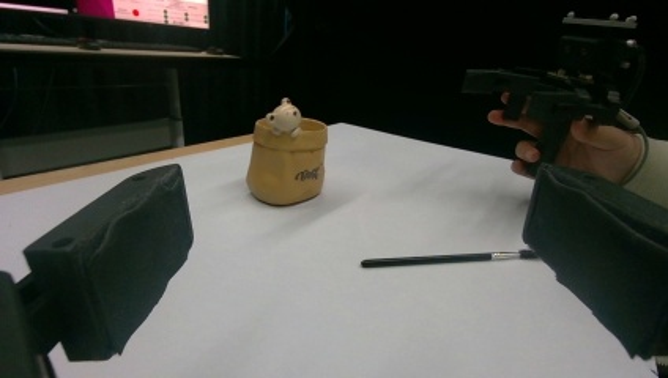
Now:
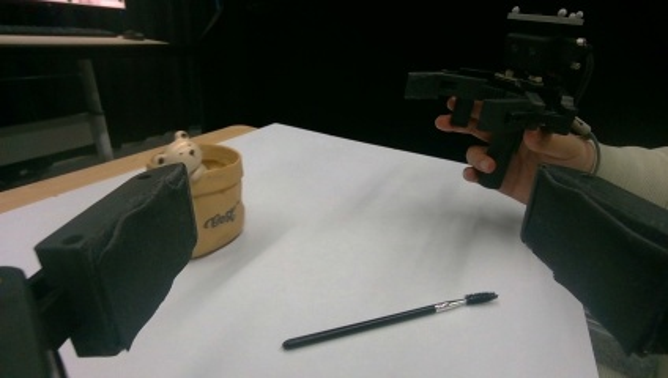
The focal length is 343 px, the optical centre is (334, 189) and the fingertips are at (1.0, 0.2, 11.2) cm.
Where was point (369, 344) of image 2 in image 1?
[433, 273]
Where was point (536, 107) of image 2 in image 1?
[582, 100]
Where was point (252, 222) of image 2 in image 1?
[327, 188]
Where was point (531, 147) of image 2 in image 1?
[578, 137]
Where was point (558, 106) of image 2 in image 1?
[605, 100]
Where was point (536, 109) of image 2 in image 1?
[582, 102]
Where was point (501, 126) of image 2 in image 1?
[548, 116]
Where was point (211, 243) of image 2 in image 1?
[298, 195]
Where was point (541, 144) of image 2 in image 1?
[587, 135]
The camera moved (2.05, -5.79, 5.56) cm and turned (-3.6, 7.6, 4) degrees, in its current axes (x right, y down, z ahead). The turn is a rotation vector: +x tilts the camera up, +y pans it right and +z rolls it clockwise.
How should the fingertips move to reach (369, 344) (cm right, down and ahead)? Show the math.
Match in image 1: (433, 273)
Lens distortion: small
With the camera's turn undone = (433, 273) rotated by (3.6, -7.6, -4) degrees = (389, 243)
Disparity in y = 243 - 344 = -101 px
Pixels from centre = 243 - 189 = 54 px
Depth = (focal length · move down - pixels from centre · move ahead) / disparity = (343 · (-5.79) - 54 · 5.56) / (-101) = (-1985.97 - 300.24) / (-101) = -2286.21 / (-101) = 22.6 cm
Right of the camera ≈ 2.4 cm
Down from the camera ≈ 10.4 cm
Offset = (right, down, depth) - fingertips = (2.4, 10.4, 22.6) - (1.0, 0.2, 11.2) = (1.4, 10.2, 11.4) cm
Between the fingers? no
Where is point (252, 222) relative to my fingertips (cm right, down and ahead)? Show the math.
Match in image 1: (327, 188)
Lens distortion: small
With the camera's turn undone = (327, 188) rotated by (3.6, -7.6, -4) degrees = (280, 168)
Disparity in y = 168 - 222 = -54 px
Pixels from centre = 168 - 189 = -21 px
Depth = (focal length · move down - pixels from centre · move ahead) / disparity = (343 · (-5.79) - (-21) · 5.56) / (-54) = (-1985.97 - (-116.76)) / (-54) = -1869.21 / (-54) = 34.6 cm
Right of the camera = (x - centre x) · depth / focal length = (252 - 334) · 34.6 / 343 = -8.3 cm
Down from the camera = (y - centre y) · depth / focal length = (222 - 189) · 34.6 / 343 = 3.3 cm
Offset = (right, down, depth) - fingertips = (-8.3, 3.3, 34.6) - (1.0, 0.2, 11.2) = (-9.3, 3.1, 23.4) cm
Between the fingers? no
